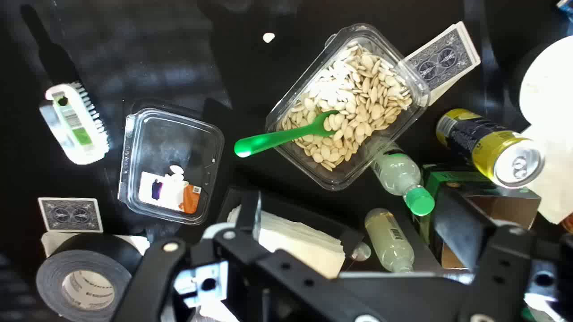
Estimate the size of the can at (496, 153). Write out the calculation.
Real size ≈ 14.2 cm
Edges: (437, 124), (538, 174)
Size in pixels = √((538 − 437)² + (174 − 124)²) = 113 px
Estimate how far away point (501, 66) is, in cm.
45.2
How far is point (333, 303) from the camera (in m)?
0.074
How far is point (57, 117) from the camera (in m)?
0.428
